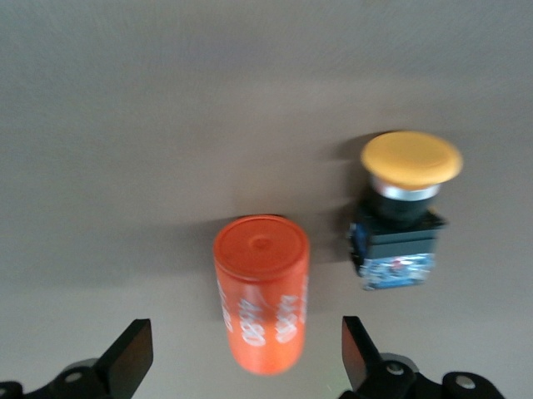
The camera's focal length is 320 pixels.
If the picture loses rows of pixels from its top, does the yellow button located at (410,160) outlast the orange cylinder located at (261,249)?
No.
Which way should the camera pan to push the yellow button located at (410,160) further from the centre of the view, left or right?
Left.
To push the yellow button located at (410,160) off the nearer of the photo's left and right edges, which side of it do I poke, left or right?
Left.
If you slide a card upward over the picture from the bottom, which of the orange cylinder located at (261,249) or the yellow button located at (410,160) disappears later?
The yellow button.
